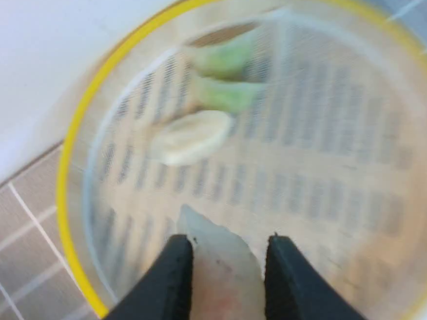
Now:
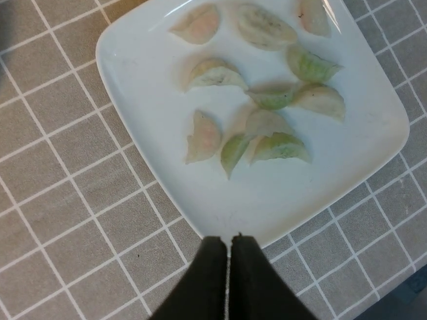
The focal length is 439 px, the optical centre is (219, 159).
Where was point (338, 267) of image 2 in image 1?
out of view
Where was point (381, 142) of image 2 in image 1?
out of view
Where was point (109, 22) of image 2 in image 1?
out of view
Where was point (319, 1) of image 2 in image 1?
out of view
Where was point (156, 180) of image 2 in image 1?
out of view
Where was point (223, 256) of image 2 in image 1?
on the gripper
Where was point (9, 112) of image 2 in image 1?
out of view
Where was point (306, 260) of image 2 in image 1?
out of view
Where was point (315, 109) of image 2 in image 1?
out of view
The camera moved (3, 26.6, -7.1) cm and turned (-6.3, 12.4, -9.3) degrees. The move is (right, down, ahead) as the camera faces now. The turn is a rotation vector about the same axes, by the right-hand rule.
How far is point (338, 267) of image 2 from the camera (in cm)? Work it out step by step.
Same point in image 1: out of view, so can't triangulate
Estimated depth ≈ 40.8 cm
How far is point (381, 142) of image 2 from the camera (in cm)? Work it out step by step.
Same point in image 1: out of view, so can't triangulate
Estimated depth ≈ 41.8 cm
